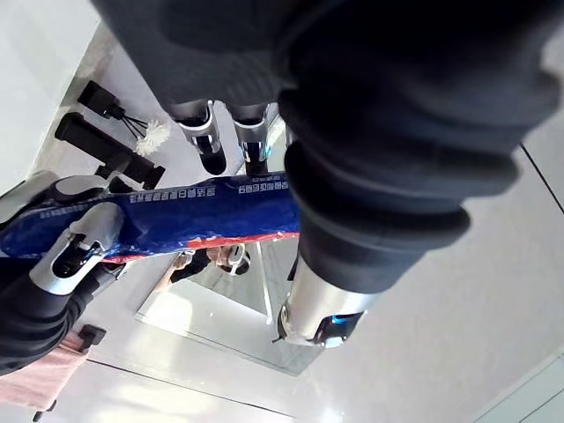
**Depth reading at pixel column 126, row 204?
(A) 12.0 inches
(B) 6.4 inches**
B

**What is the distance between the camera and pixel column 495, row 70?
(A) 1.7 inches
(B) 2.4 inches**
A

**Estimate how far from the lens pixel column 276, row 221 is.
(A) 6.2 inches
(B) 3.6 inches**
A

**Quick one: pixel column 11, row 329 nearer the lens than pixel column 325, row 269?
(A) Yes
(B) No**
B

